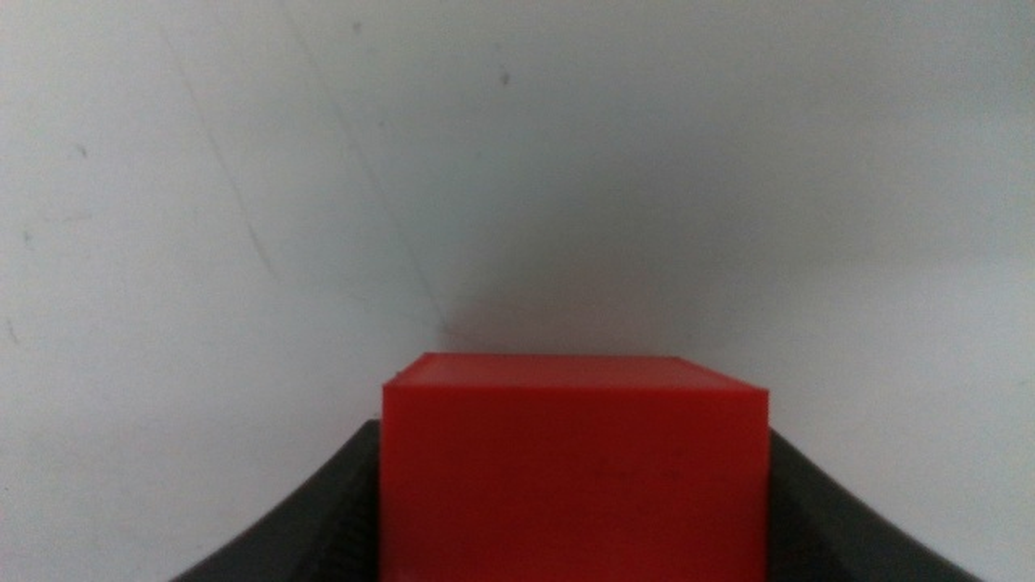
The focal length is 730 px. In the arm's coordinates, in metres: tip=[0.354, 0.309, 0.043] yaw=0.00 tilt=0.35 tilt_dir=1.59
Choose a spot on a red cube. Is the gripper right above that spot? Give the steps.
Red cube: pixel (570, 471)
Where the gripper would land: (558, 484)
Gap right in the image ≈ 0.001 m
Gap up in the image ≈ 0.007 m
Image right, in the arm's axes = (cos(yaw), sin(yaw)) = (cos(0.00), sin(0.00)) = (1.000, 0.000)
Image up, in the arm's axes = (-sin(yaw), cos(yaw)) = (0.000, 1.000)
Move = gap right × image right + gap up × image up = 0.001 × (1.000, 0.000) + 0.007 × (0.000, 1.000) = (0.001, 0.007) m
Goal = tip + move = (0.354, 0.309) + (0.001, 0.007) = (0.355, 0.316) m
Length of the move = √(0.001² + 0.007²) = 0.007 m
Lined up (within 0.02 m)? 0.007 < 0.02, so yes
